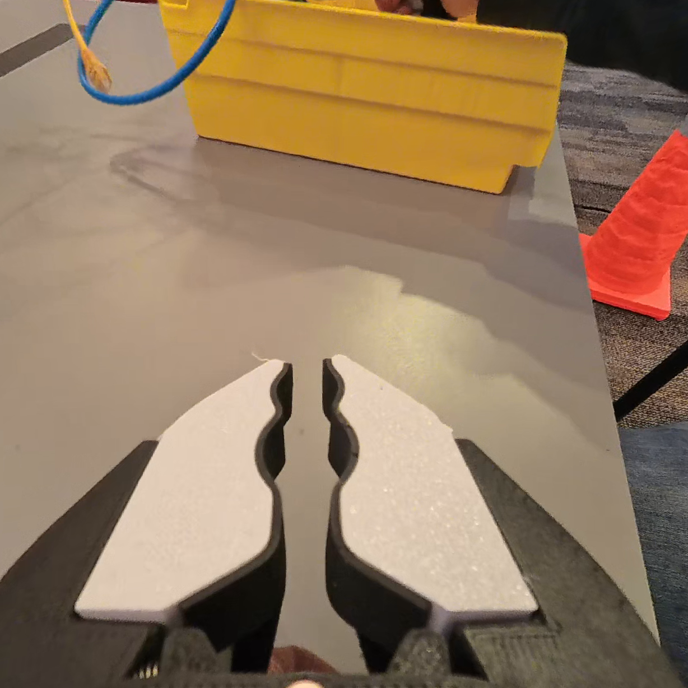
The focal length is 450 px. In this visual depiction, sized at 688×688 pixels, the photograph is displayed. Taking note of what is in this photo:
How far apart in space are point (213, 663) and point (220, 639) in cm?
1.6

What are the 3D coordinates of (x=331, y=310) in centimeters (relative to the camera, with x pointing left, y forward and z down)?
(0.9, 27.4, -1.8)

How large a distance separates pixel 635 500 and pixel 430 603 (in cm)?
25.6

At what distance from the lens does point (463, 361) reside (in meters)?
0.253

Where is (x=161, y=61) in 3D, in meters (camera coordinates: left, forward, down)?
(0.211, 0.542, -0.315)

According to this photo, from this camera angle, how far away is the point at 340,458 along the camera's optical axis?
101mm

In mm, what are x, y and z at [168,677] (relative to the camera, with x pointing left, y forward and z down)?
(20, 46, 38)

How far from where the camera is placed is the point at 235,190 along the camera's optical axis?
0.361 m

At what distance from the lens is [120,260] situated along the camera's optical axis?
294 mm

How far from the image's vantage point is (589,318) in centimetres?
28.4

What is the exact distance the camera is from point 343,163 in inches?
15.63

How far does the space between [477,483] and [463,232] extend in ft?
0.925

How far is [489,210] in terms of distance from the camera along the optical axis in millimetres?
363

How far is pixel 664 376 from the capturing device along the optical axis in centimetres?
74.2

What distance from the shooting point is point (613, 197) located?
1861mm
